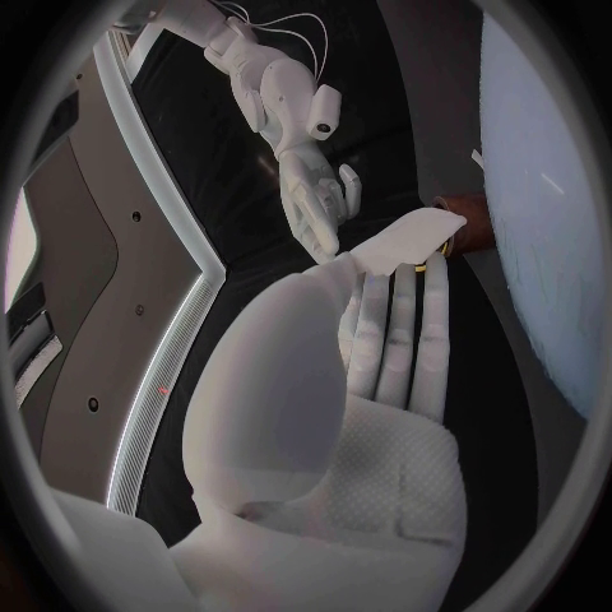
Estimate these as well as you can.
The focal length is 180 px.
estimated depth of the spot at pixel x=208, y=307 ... 1335 mm.
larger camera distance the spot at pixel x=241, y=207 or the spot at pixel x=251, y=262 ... The spot at pixel x=251, y=262.
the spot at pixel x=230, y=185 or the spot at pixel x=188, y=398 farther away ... The spot at pixel x=230, y=185.
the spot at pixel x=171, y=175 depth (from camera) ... 996 mm.
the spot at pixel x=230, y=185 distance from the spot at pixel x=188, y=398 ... 1224 mm.
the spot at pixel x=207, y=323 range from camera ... 1262 mm.
